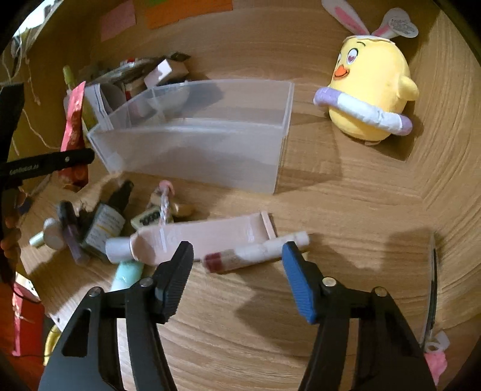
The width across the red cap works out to 15 millimeters.
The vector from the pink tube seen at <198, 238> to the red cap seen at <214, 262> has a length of 26 millimeters.
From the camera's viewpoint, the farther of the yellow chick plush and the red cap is the yellow chick plush.
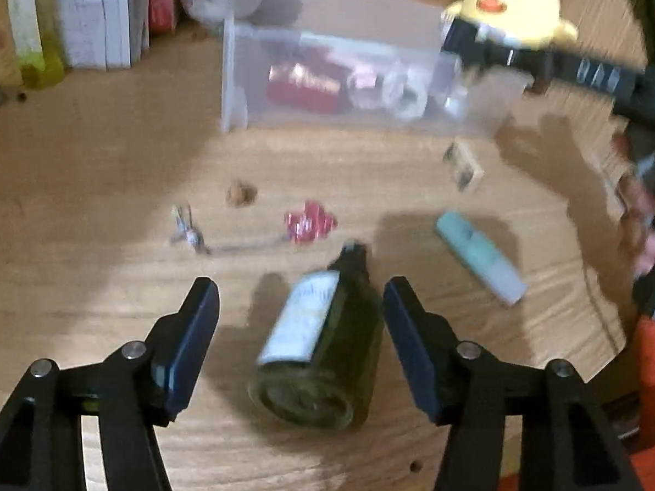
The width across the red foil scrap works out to 20 millimeters.
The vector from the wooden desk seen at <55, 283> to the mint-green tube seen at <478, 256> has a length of 236 millimeters.
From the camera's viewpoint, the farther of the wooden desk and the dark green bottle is the wooden desk.
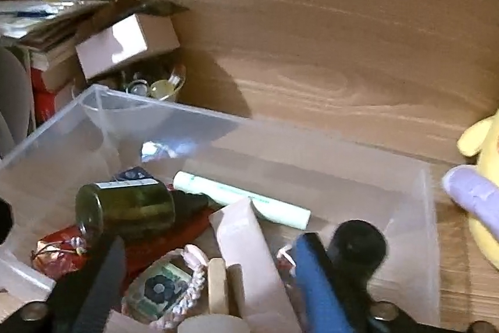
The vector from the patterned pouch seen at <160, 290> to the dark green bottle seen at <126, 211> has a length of 52 millimeters.
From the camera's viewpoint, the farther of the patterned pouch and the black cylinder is the patterned pouch.
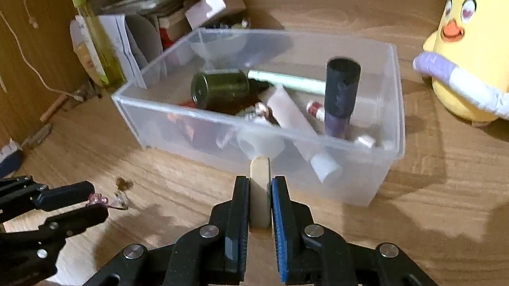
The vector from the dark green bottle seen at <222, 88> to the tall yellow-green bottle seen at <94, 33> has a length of 269 millimeters.
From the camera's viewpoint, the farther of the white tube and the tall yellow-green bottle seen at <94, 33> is the tall yellow-green bottle.
